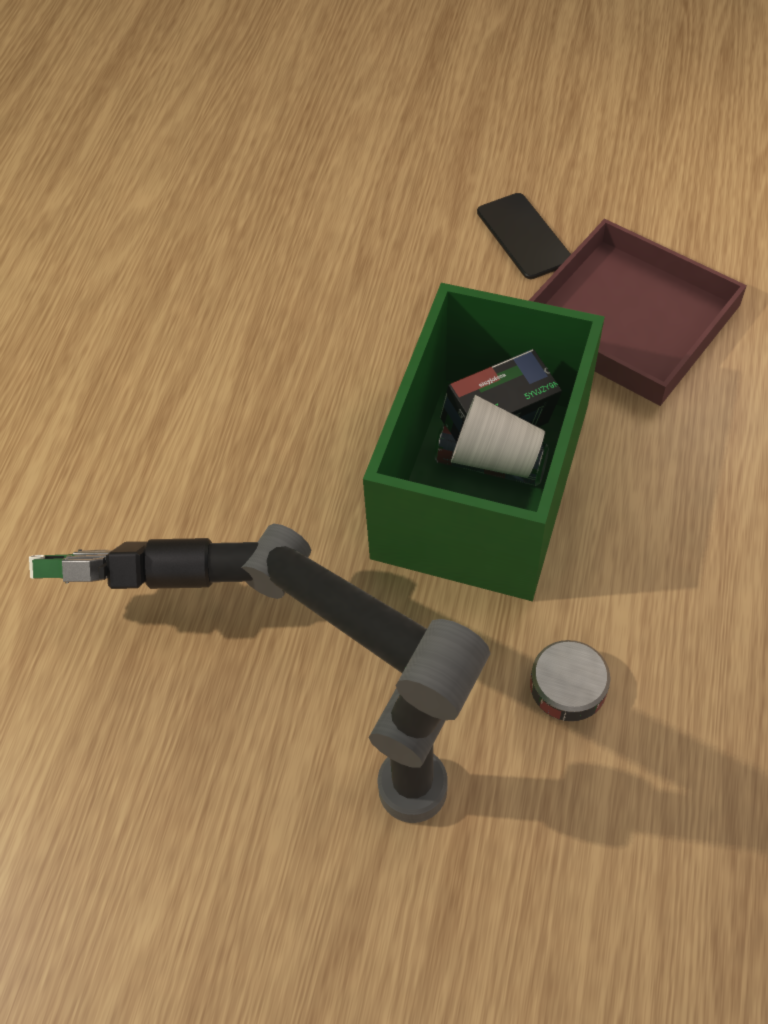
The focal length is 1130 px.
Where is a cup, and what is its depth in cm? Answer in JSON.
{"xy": [497, 440], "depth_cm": 123.6}
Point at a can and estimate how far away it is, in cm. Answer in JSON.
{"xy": [569, 680], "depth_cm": 122.5}
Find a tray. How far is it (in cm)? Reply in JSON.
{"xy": [643, 306], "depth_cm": 155.7}
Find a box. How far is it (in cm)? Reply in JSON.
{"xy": [505, 390], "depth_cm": 133.2}
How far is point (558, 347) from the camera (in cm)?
137.9
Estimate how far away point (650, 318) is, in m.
1.544
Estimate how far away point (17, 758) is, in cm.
123.6
